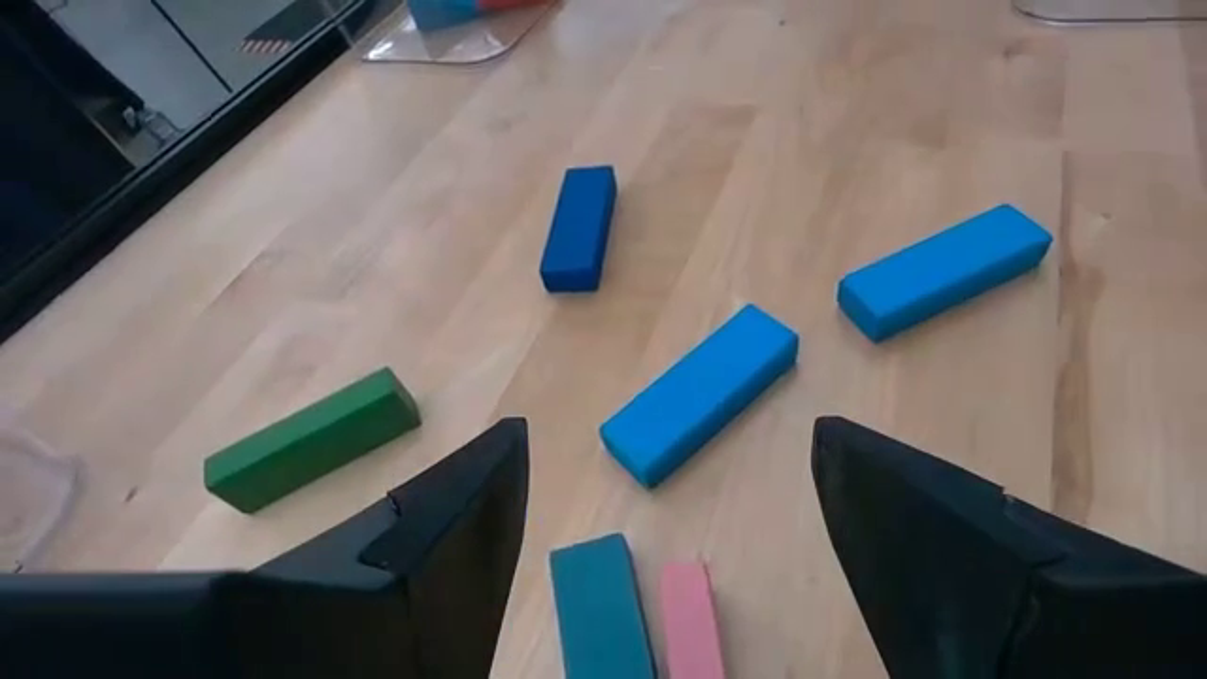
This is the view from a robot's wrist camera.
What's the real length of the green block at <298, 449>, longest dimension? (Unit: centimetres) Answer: Somewhere around 8 cm.
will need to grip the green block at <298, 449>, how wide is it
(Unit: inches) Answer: 1 in
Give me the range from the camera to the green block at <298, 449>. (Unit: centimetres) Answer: It's roughly 22 cm from the lens.
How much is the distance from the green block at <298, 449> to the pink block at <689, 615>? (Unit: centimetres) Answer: Close to 15 cm.
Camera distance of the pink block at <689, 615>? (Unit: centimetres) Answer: 16 cm or so.
